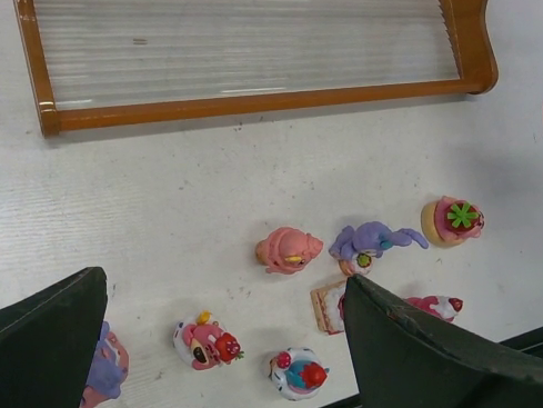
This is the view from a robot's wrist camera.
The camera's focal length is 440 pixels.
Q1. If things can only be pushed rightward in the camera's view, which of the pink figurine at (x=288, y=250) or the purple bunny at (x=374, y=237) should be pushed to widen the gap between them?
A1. the purple bunny

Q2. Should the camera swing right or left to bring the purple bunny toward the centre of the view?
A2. right

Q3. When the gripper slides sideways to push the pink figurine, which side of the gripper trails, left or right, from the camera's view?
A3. left

